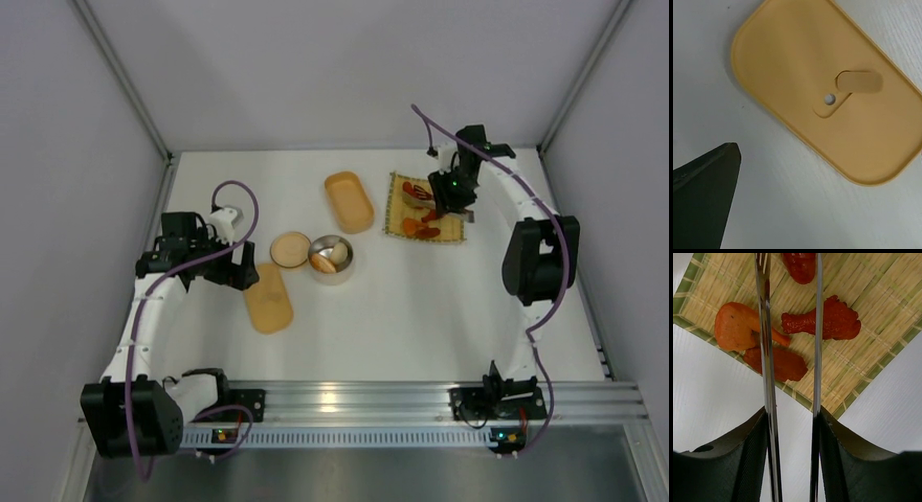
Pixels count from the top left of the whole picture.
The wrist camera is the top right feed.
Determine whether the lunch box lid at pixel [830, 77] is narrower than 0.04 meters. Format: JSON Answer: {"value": false}
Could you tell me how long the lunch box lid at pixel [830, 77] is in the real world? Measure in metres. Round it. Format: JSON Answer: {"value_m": 0.19}
